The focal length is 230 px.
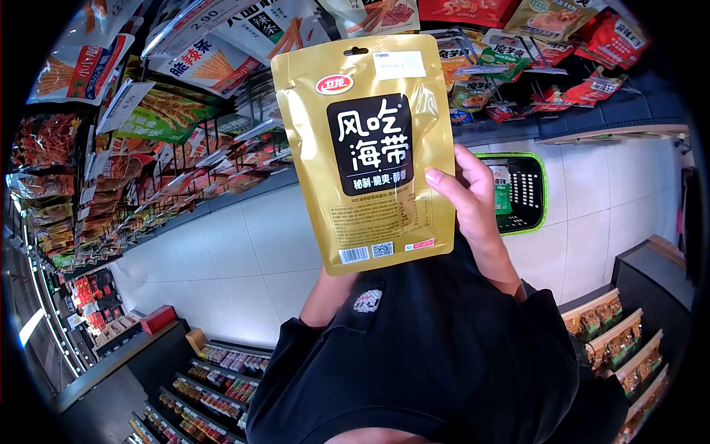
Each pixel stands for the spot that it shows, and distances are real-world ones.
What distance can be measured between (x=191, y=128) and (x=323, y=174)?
0.438 meters

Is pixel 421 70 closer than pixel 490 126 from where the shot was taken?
Yes

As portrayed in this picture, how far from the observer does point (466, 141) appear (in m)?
1.114

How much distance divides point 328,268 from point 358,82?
218 mm

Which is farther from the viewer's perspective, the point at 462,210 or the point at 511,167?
the point at 511,167

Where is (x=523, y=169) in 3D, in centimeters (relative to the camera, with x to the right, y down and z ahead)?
(90.5, -30.8, 93.0)

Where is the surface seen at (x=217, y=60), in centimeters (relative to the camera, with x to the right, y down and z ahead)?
(-22.5, -27.7, 25.3)

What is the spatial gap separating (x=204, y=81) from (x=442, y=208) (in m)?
0.460

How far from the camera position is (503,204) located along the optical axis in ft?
3.489

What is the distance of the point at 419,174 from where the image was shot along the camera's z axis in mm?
232

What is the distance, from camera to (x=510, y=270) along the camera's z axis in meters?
0.282

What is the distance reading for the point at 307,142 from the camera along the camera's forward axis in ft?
0.678

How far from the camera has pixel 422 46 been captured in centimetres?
17.0

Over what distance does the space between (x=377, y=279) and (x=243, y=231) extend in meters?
1.484

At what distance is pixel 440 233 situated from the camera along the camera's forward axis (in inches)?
10.73

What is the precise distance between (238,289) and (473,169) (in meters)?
2.125

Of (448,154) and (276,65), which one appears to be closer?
(276,65)

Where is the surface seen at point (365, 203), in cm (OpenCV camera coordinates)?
(1.4, -2.5, 23.6)

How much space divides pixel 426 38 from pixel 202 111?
1.459ft

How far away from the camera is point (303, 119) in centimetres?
19.6

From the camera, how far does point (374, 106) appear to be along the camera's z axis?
196 millimetres

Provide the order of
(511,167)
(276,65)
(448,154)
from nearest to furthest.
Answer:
(276,65), (448,154), (511,167)

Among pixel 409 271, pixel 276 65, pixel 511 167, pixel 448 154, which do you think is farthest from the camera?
pixel 511 167
